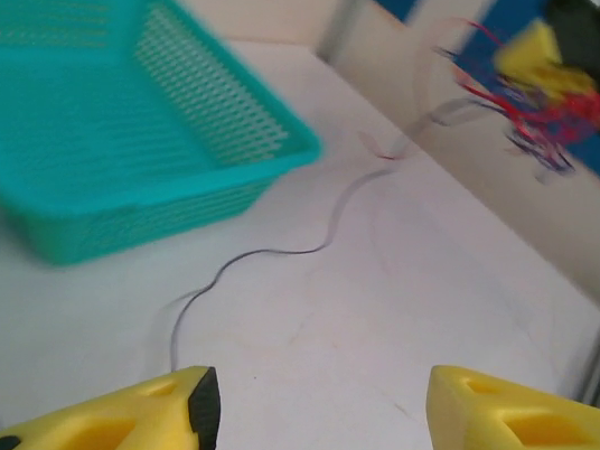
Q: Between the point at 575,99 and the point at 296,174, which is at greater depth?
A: the point at 296,174
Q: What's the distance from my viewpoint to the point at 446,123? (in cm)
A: about 79.4 centimeters
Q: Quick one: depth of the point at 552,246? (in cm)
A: about 71.8 centimeters
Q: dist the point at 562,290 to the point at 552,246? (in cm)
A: about 12.3 centimeters
